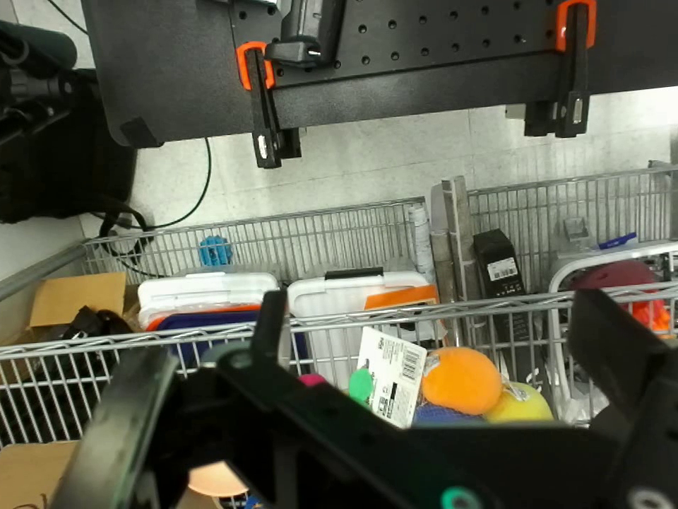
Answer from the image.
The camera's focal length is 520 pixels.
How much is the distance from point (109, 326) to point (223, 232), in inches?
14.7 in
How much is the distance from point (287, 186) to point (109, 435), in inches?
47.8 in
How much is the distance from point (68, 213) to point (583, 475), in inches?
48.1 in
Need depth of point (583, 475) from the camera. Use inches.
3.3 in
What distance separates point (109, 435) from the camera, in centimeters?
9.0 cm
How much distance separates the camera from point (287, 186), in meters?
1.286 m
